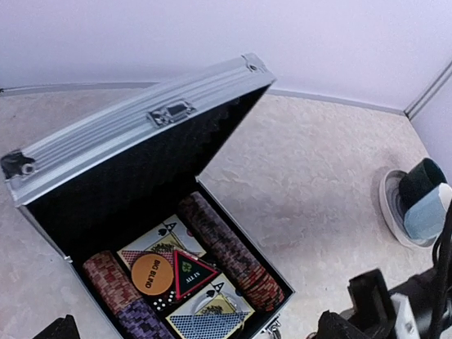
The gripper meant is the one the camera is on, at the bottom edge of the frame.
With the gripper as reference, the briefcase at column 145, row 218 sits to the left.
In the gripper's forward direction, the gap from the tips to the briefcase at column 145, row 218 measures 9.6 in.
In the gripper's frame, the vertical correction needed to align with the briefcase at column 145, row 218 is 3.9 in down.
